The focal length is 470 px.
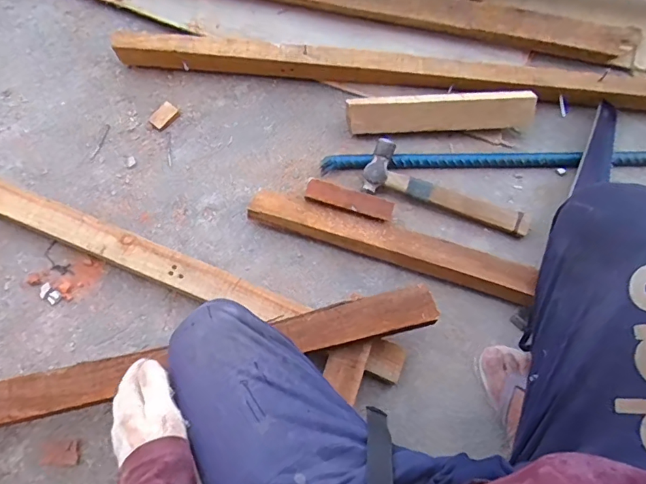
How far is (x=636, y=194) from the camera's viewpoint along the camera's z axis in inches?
15.92

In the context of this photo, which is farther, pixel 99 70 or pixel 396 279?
pixel 99 70

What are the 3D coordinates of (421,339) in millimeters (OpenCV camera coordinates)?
(160, 159, 762)

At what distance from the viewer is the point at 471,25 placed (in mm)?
896

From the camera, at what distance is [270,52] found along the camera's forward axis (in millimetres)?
868

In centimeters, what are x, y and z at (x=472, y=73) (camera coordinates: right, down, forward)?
(26.8, -30.3, 84.5)

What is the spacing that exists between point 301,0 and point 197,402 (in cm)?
75.9

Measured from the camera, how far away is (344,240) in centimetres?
77.7

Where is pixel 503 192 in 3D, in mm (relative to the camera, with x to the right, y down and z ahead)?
(332, -92, 866)

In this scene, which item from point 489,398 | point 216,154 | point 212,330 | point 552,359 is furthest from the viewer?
point 216,154

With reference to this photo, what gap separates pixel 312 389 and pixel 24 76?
2.770 ft

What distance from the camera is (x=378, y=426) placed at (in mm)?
488

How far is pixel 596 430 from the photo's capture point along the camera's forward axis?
38.1 centimetres

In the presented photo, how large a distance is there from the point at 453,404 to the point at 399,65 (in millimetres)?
595

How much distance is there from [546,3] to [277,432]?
0.909m

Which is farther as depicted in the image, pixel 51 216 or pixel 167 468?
pixel 51 216

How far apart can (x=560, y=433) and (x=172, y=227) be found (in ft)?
2.136

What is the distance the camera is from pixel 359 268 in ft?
2.607

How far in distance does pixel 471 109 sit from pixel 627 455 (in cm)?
63.5

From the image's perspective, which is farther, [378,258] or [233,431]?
[378,258]

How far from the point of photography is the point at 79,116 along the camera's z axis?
34.71 inches

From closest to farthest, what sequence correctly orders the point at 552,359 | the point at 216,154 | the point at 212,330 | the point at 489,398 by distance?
the point at 552,359 < the point at 212,330 < the point at 489,398 < the point at 216,154

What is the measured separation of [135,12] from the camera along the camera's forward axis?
955mm
